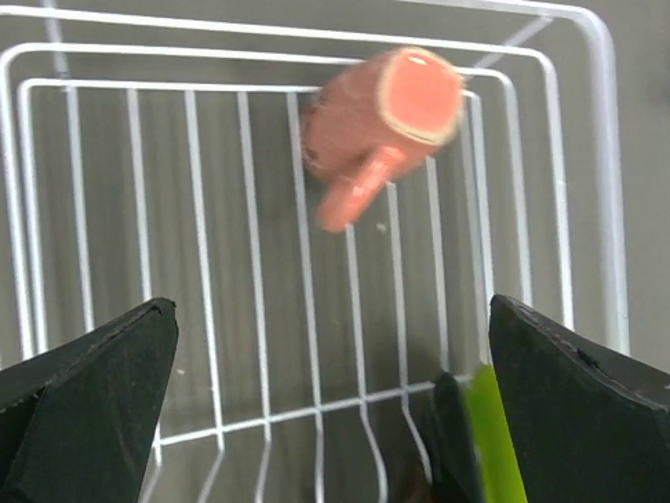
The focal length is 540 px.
### If the camera pans left, will the dish rack @ (109, 174) drift toward the middle of the frame?
yes

### For the dish rack @ (109, 174) to come late in a sideways sweep across the picture, which side should the sweep start on, left or right?
right

